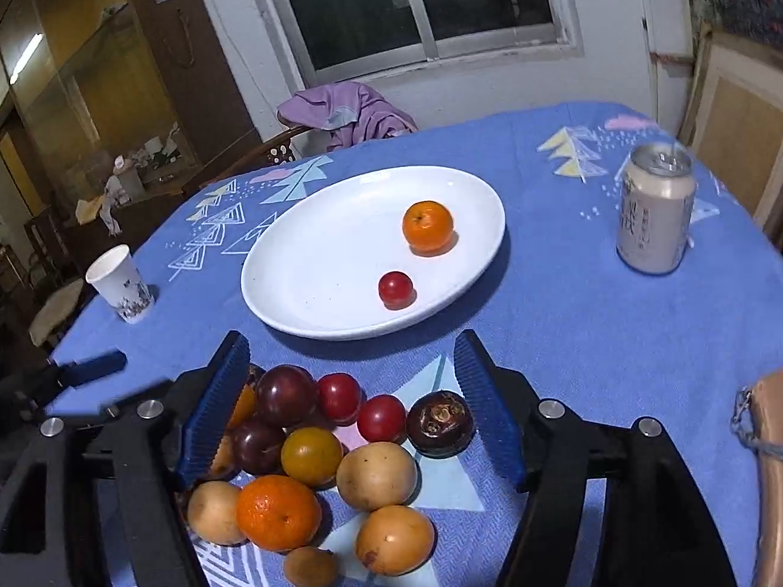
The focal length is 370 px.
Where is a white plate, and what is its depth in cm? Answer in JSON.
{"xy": [316, 265], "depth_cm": 37.8}
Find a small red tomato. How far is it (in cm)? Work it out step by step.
Pixel: (394, 289)
Opposite edges: (379, 297), (412, 283)
Span in pixels = sqrt((412 - 379)**2 + (297 - 283)**2) = 36 px
True span ~ 2.8 cm
Depth = focal length * true span / span in pixels = 370 * 2.8 / 36 = 28.8 cm
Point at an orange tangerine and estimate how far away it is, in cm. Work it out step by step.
Pixel: (427, 224)
Opposite edges: (403, 235), (453, 222)
Span in pixels = sqrt((453 - 403)**2 + (235 - 222)**2) = 52 px
True span ~ 4.7 cm
Depth = focal length * true span / span in pixels = 370 * 4.7 / 52 = 33.4 cm
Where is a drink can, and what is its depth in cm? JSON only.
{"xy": [655, 211], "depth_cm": 19.6}
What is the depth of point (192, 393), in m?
0.083
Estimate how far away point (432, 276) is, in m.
0.310
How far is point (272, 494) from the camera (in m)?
0.157
